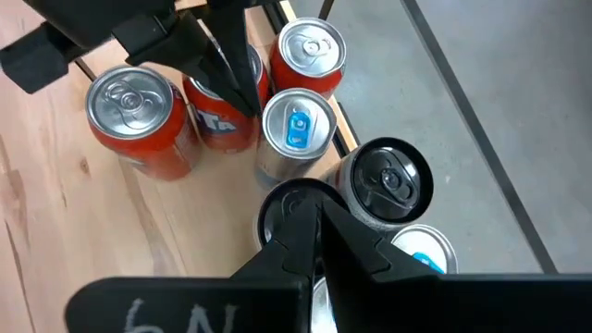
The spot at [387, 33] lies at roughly 151.5 cm from the camera.
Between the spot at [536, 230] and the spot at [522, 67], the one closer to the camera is the spot at [536, 230].
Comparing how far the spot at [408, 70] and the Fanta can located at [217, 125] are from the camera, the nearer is the Fanta can located at [217, 125].
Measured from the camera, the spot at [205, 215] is 30.6 cm away.
